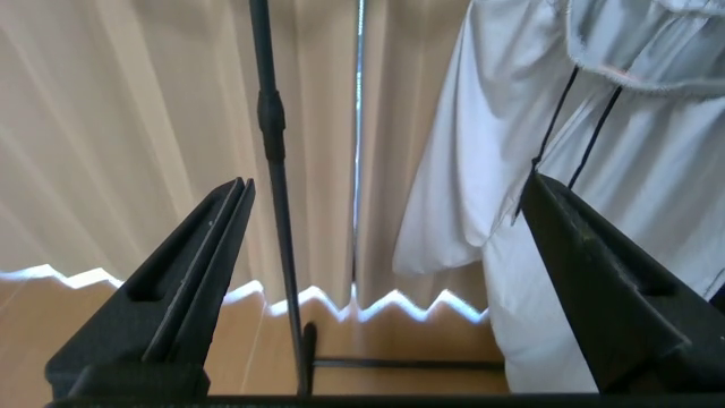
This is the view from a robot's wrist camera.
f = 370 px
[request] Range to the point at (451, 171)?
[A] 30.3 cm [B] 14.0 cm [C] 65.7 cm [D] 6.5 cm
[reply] C
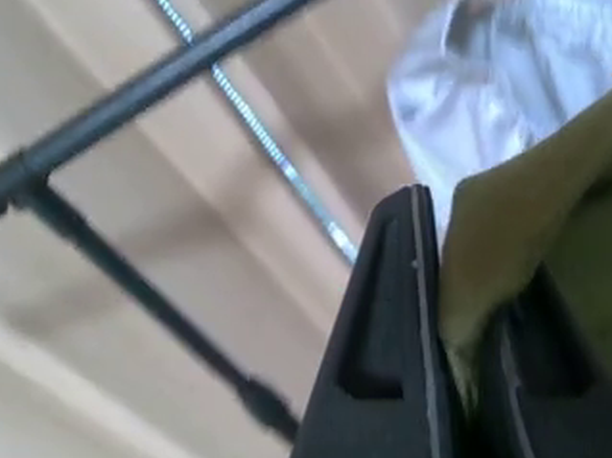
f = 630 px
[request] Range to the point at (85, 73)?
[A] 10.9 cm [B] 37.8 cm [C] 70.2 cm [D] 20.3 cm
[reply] C
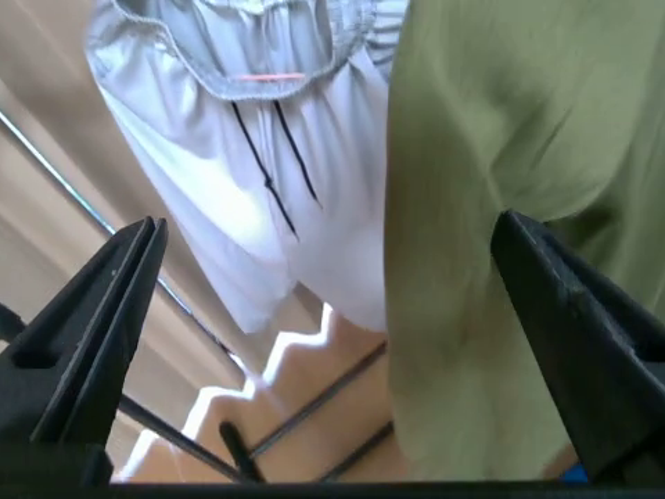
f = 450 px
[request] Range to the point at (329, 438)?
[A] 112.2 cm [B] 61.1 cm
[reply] A
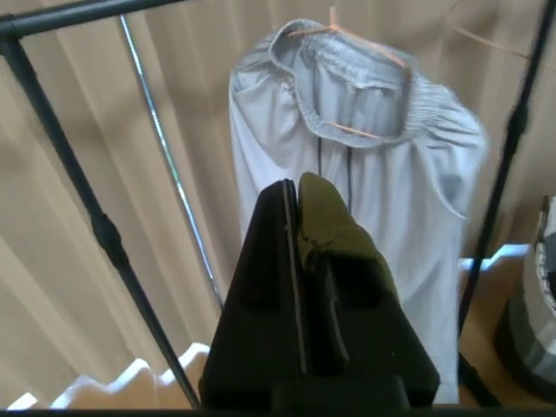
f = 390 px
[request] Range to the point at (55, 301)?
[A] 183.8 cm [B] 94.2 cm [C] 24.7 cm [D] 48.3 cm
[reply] B
